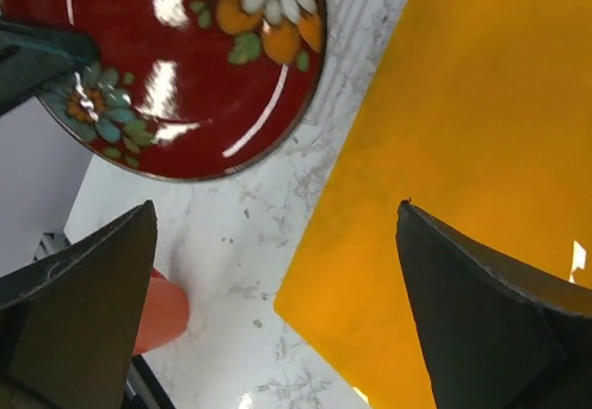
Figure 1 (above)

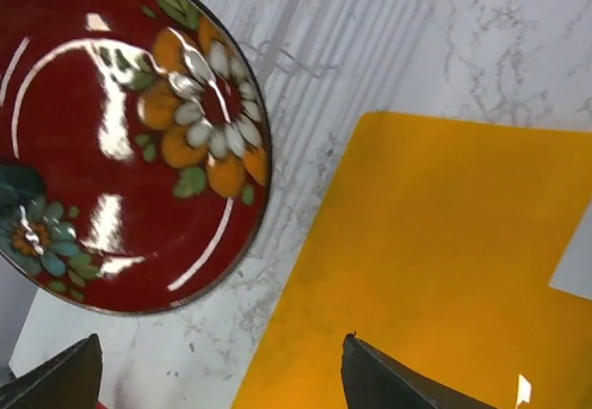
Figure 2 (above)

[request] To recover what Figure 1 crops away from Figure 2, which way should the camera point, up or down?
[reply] up
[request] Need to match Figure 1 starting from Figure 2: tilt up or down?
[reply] down
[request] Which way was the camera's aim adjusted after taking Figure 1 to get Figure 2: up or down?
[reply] up
